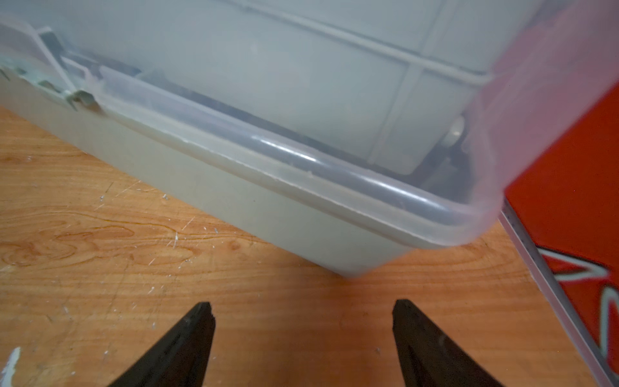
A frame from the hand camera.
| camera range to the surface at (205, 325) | 90 millimeters |
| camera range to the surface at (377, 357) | 147 millimeters |
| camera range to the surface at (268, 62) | 86 millimeters |
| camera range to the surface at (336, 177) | 77 millimeters |
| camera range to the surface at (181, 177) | 151 millimeters |
